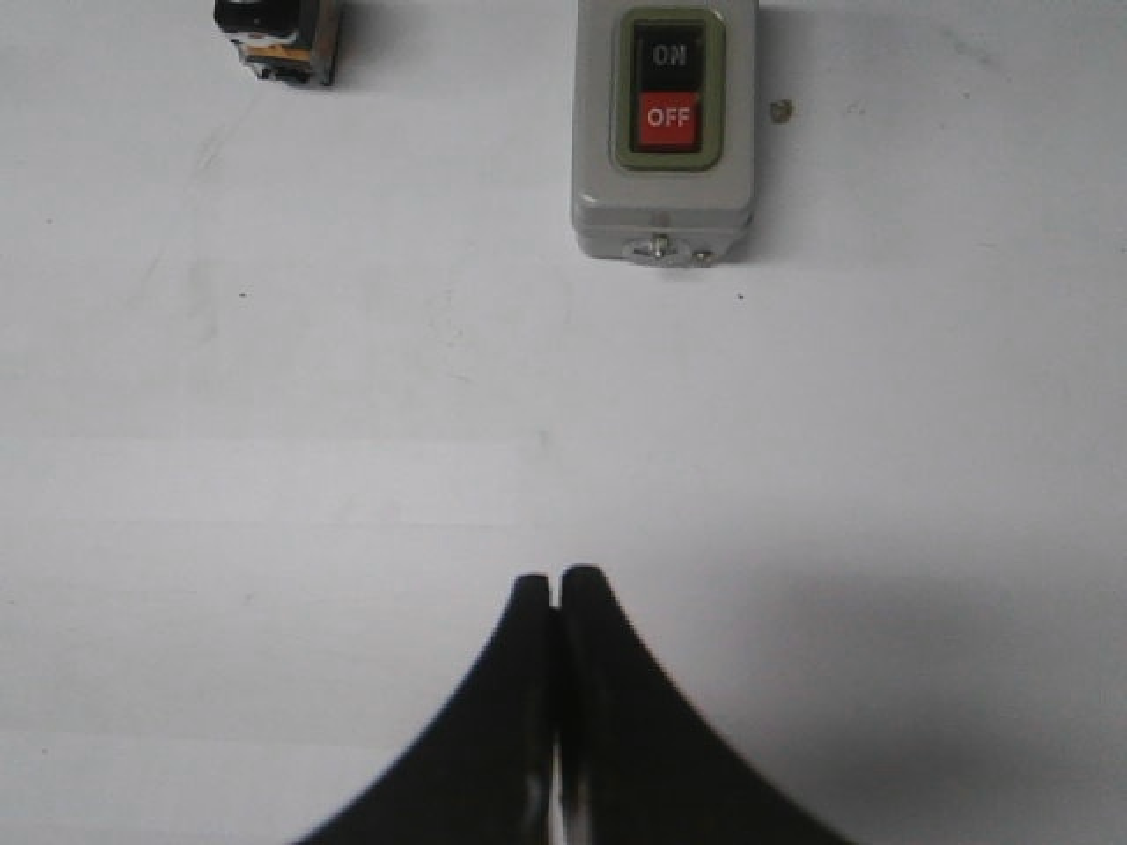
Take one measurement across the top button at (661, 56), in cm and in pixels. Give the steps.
Physical size ≈ 2.2 cm
Edges: (634, 56), (703, 56)
Size in pixels = 703 - 634 = 69 px
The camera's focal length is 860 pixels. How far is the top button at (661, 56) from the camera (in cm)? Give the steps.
Depth = focal length · physical size / size in pixels = 860 · 2.2 / 69 = 27.4 cm
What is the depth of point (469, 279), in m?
0.32
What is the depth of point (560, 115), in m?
0.33
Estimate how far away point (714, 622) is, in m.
0.30
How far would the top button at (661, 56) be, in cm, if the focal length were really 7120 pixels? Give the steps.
Depth = focal length · physical size / size in pixels = 7120 · 2.2 / 69 = 227.0 cm
